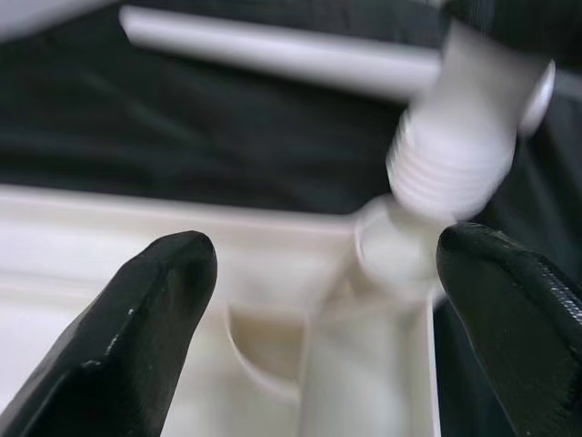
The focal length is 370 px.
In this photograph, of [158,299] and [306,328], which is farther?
[306,328]

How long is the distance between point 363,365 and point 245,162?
14.8 centimetres

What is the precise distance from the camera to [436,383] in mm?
152

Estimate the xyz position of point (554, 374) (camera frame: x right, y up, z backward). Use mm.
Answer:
(43, -26, -60)

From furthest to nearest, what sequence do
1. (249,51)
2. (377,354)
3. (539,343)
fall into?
(249,51) > (377,354) > (539,343)

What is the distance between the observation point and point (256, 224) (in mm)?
206

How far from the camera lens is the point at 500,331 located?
2.87 inches

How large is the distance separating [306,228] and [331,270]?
0.096ft

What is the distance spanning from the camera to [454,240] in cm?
9.4

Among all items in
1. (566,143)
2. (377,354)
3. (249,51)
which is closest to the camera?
(377,354)

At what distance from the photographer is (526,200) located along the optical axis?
209mm

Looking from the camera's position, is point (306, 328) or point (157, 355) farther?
point (306, 328)

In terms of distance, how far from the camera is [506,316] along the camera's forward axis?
0.232ft

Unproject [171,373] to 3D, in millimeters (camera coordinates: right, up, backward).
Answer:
(-24, -31, -72)

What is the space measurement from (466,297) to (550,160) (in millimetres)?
195

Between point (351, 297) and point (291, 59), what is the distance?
21.5cm

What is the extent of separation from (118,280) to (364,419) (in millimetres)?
118

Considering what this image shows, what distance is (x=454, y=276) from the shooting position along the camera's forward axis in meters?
0.094

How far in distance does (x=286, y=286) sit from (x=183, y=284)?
0.105 meters

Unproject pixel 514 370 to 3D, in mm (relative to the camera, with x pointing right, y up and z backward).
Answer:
(42, -29, -70)

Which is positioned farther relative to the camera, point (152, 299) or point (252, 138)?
point (252, 138)

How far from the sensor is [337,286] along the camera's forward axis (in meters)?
0.180

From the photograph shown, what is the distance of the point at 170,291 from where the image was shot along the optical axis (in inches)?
2.83
